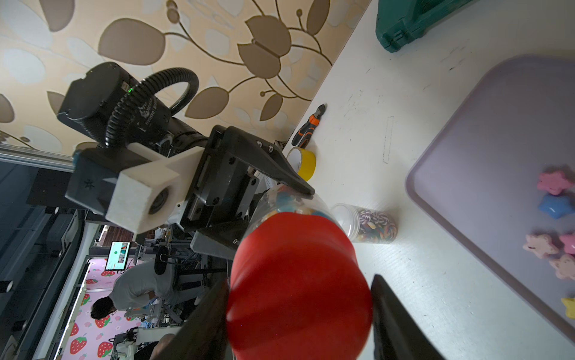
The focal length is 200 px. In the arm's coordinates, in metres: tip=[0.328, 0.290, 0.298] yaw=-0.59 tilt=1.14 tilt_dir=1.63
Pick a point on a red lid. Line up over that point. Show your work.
Red lid: pixel (300, 299)
Going straight down, the gripper lands at: (293, 291)
Gap right in the picture ≈ 0.014 m
Gap up in the picture ≈ 0.000 m
Picture right, in the arm's axes = (cos(yaw), sin(yaw)) = (cos(-0.59), sin(-0.59)) = (0.831, -0.556)
Picture up, in the arm's axes = (-sin(yaw), cos(yaw)) = (0.556, 0.831)
Move = gap right · picture right + gap up · picture up = 0.014 · (0.831, -0.556) + 0.000 · (0.556, 0.831) = (0.012, -0.008) m
Target = tip + move = (0.328, 0.290) + (0.012, -0.008) = (0.340, 0.282) m
Distance to move = √(0.012² + (-0.008)²) = 0.014 m
Lined up already (within 0.02 m)? 0.014 < 0.02, so yes
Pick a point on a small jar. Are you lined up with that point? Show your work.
Small jar: pixel (368, 225)
Going straight down, the gripper lands at: (293, 291)
Gap right in the picture ≈ -0.094 m (measured parallel to the ground, though from here the point appears right of the landing spot)
Gap up in the picture ≈ 0.056 m
Picture right, in the arm's axes = (cos(yaw), sin(yaw)) = (cos(-0.59), sin(-0.59)) = (0.831, -0.556)
Picture up, in the arm's axes = (-sin(yaw), cos(yaw)) = (0.556, 0.831)
Move = gap right · picture right + gap up · picture up = -0.094 · (0.831, -0.556) + 0.056 · (0.556, 0.831) = (-0.047, 0.099) m
Target = tip + move = (0.328, 0.290) + (-0.047, 0.099) = (0.281, 0.389) m
Distance to move = √((-0.047)² + 0.099²) = 0.110 m
Lined up (within 0.02 m)? 0.110 ≥ 0.02, so no
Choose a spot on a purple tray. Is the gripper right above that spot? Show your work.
Purple tray: pixel (506, 138)
Going straight down, the gripper lands at: (293, 291)
Gap right in the picture ≈ 0.070 m
Gap up in the picture ≈ 0.147 m
Picture right, in the arm's axes = (cos(yaw), sin(yaw)) = (cos(-0.59), sin(-0.59)) = (0.831, -0.556)
Picture up, in the arm's axes = (-sin(yaw), cos(yaw)) = (0.556, 0.831)
Move = gap right · picture right + gap up · picture up = 0.070 · (0.831, -0.556) + 0.147 · (0.556, 0.831) = (0.140, 0.083) m
Target = tip + move = (0.328, 0.290) + (0.140, 0.083) = (0.468, 0.373) m
Distance to move = √(0.140² + 0.083²) = 0.163 m
Lined up (within 0.02 m)? 0.163 ≥ 0.02, so no
